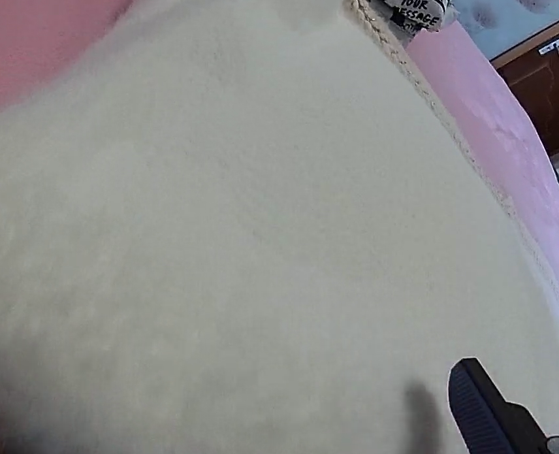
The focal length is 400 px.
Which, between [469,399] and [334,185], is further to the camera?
[334,185]

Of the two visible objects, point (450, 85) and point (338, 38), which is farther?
point (450, 85)

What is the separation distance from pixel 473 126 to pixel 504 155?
0.385ft

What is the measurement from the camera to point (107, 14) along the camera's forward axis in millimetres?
151

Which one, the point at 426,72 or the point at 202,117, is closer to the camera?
the point at 202,117

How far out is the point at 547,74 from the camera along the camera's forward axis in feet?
7.139

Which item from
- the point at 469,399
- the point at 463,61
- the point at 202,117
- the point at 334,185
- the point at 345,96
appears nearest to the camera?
the point at 469,399

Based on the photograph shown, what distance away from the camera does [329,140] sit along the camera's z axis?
6.10 inches

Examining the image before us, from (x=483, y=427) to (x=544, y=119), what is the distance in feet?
10.109

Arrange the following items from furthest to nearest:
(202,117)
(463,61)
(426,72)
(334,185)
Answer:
(463,61)
(426,72)
(334,185)
(202,117)

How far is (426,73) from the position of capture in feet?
1.423

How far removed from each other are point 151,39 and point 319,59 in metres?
0.089

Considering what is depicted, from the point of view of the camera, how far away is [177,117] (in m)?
0.110

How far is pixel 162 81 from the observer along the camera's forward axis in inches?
4.39

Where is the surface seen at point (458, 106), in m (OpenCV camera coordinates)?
(0.227, -0.160, 0.469)

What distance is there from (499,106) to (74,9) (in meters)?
0.938

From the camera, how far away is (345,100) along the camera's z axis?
17.9 centimetres

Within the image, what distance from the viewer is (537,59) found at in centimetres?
213.5

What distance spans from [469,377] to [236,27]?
0.476 ft

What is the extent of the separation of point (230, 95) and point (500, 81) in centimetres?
131.4

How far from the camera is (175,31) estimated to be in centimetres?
12.5

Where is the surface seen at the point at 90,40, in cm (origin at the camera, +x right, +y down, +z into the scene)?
(-7.8, -7.6, 13.9)

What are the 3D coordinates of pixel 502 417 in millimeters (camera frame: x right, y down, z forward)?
(51, 43, 75)
